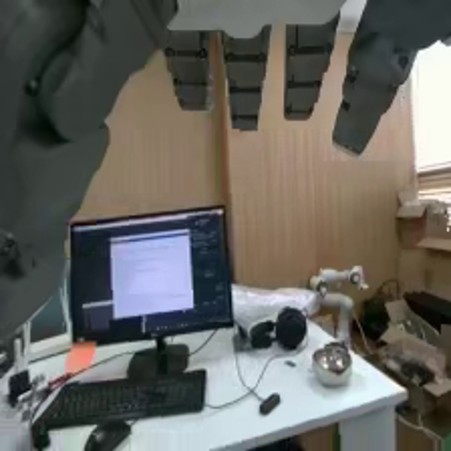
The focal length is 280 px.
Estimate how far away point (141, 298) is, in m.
0.931
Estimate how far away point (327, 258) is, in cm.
281.9
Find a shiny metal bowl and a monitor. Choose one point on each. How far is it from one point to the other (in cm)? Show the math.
Shiny metal bowl: at (333, 363), depth: about 78.0 cm
Monitor: at (166, 274), depth: about 94.8 cm
Gap across the image: about 53.9 cm
Depth gap = 94.8 - 78.0 = 16.8 cm
Distance = sqrt(gap across the image^2 + depth gap^2) = sqrt(53.9^2 + 16.8^2) = 56.5 cm
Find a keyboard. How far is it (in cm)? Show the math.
Position in the image: (95, 403)
Edges: (49, 407), (203, 390)
Apparent size = sqrt((203 - 49)^2 + (407 - 390)^2) = 155 px
Physical size: about 41.8 cm
Depth = focal length * physical size / apparent size = 280 * 41.8 / 155 = 75.5 cm
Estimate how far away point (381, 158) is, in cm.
302.7
